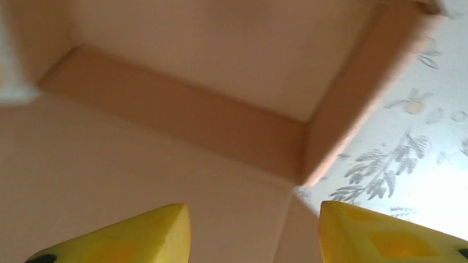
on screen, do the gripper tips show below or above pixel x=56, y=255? Above
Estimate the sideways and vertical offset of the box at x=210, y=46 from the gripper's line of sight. Left 2.2 cm, up 2.6 cm
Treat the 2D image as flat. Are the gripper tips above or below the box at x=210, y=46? Below
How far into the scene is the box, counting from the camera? Roughly 16.5 cm
